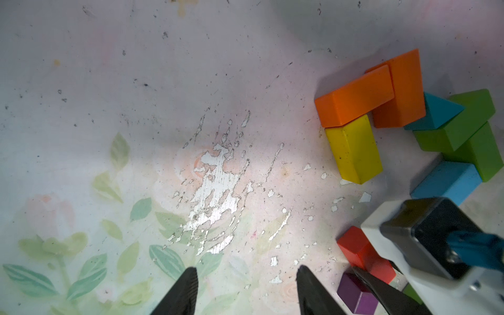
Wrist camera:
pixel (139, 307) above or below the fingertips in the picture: Below
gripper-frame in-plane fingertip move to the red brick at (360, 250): Right: 12 cm, down: 7 cm
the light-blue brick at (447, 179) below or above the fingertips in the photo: Above
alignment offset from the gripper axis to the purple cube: Right: 12 cm, down: 13 cm
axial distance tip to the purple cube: 6 cm
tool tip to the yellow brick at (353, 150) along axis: 9 cm
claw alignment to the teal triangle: Right: 19 cm, up: 5 cm
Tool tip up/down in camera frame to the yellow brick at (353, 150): Up
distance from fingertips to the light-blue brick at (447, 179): 25 cm
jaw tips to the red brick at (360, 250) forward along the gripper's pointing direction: 7 cm
